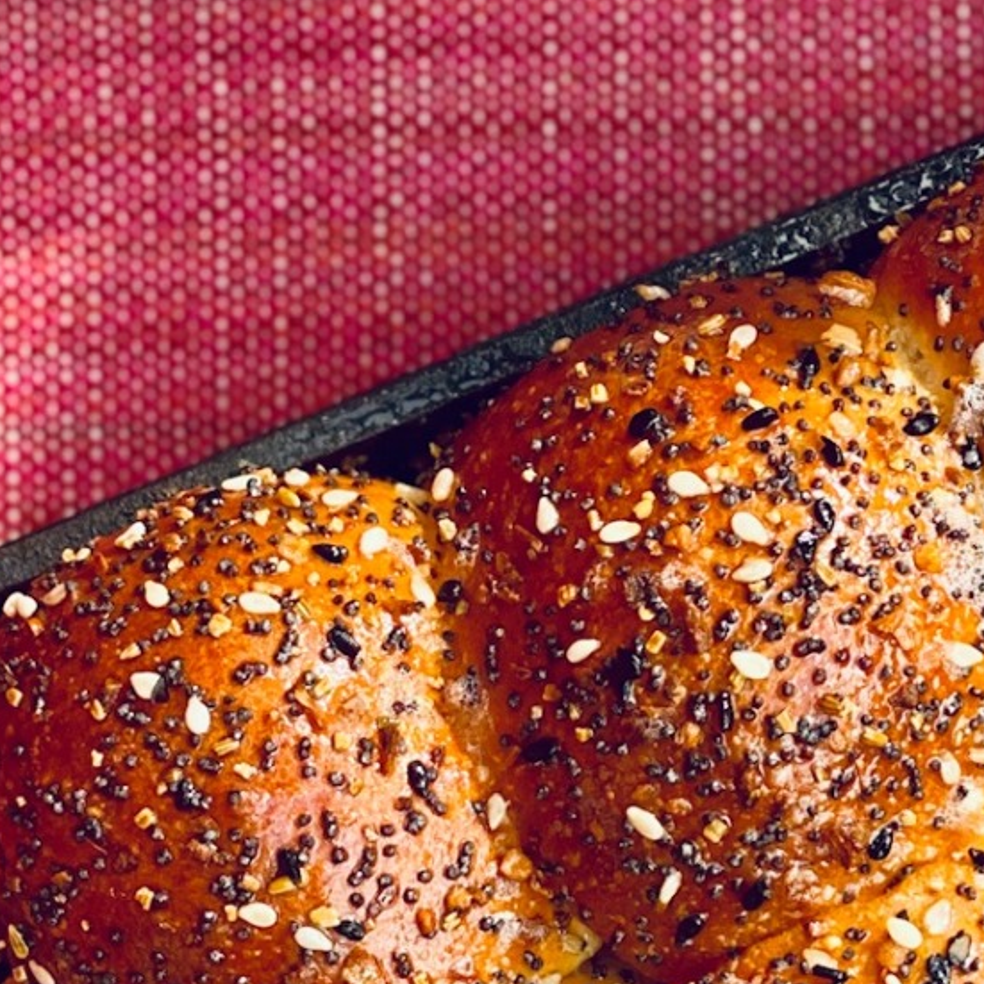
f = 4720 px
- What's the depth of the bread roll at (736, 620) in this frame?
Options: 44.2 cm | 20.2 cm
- 44.2 cm
